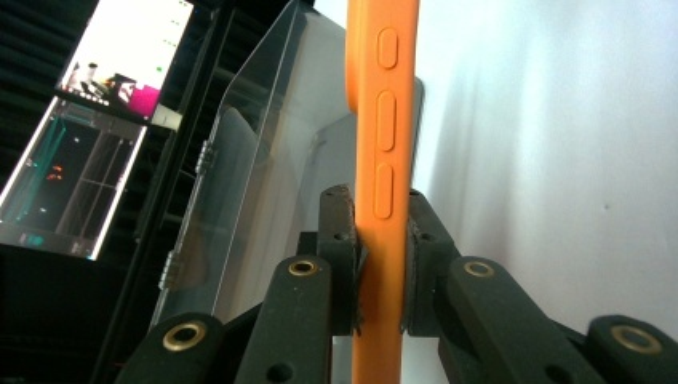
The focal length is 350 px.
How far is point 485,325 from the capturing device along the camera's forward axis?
56 mm

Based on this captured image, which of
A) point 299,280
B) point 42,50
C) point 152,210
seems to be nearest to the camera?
point 299,280

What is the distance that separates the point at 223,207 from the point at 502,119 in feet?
0.814

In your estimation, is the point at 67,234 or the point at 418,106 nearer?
the point at 418,106

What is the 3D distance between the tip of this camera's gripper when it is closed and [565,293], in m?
0.082

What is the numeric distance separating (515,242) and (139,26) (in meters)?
1.778

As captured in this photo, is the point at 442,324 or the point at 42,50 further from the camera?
the point at 42,50

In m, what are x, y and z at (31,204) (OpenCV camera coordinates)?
(-1.166, 0.045, 1.304)

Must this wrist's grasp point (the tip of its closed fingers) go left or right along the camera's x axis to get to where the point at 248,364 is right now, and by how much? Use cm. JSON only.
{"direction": "left", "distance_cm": 2.2}

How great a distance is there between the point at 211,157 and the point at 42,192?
1.431 m

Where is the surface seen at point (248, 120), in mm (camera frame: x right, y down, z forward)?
(-88, -69, 336)

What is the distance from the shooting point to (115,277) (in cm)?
142.8

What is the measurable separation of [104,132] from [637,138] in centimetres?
169.1

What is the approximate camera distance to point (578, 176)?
13.7cm

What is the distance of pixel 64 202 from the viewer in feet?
4.425

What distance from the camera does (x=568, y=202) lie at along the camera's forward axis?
0.138 m

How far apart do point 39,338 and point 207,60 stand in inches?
48.21

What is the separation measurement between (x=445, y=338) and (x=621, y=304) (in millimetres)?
80

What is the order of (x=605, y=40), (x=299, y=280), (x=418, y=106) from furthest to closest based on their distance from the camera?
(x=418, y=106), (x=605, y=40), (x=299, y=280)

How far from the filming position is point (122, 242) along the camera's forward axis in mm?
1451

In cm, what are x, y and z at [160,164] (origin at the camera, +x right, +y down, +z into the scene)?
(-73.8, -11.7, 143.2)

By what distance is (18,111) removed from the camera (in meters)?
1.380

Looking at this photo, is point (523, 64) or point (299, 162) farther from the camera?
point (299, 162)

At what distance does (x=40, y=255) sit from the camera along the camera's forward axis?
1.312m

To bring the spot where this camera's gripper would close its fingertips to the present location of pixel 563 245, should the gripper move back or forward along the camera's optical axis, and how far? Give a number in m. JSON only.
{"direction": "forward", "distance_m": 0.021}

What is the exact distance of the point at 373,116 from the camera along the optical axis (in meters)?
0.079

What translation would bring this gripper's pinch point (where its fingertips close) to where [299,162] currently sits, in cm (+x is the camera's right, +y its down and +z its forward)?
(-5.0, -3.8, 24.8)
